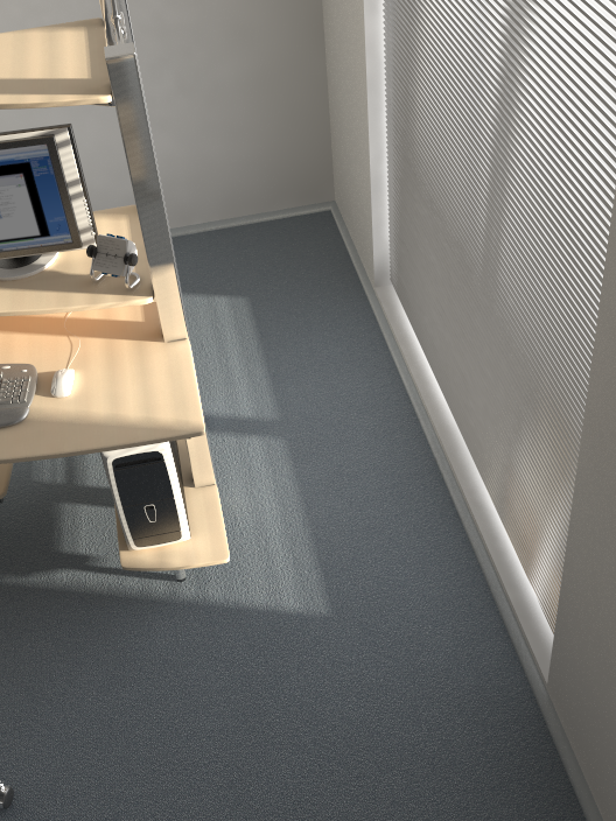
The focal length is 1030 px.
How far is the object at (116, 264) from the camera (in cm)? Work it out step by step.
Opposite edges: (127, 239), (127, 288)
Physical size ~ 13.9 cm
Size in pixels = 288 - 239 = 49 px
Distance from the camera = focal length * physical size / size in pixels = 1030 * 13.9 / 49 = 292.2 cm
